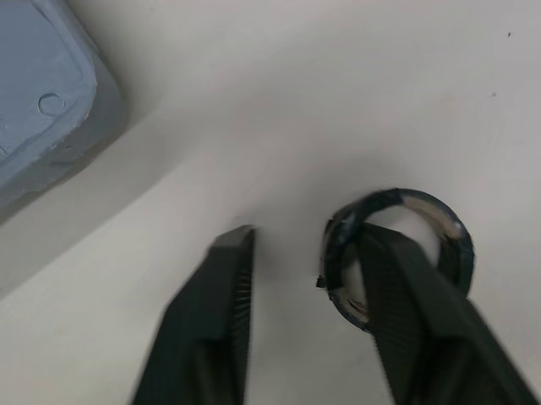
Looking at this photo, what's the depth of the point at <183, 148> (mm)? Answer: 101 millimeters
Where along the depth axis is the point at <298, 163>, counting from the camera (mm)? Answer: 101 millimeters
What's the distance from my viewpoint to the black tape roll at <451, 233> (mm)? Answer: 89 millimeters
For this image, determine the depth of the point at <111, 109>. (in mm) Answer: 87 millimeters
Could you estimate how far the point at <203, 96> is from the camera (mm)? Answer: 101 millimeters
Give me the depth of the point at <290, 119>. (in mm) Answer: 102 millimeters
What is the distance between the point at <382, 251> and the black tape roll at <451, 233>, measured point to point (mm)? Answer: 27 millimeters
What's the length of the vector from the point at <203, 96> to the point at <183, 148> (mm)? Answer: 17 millimeters
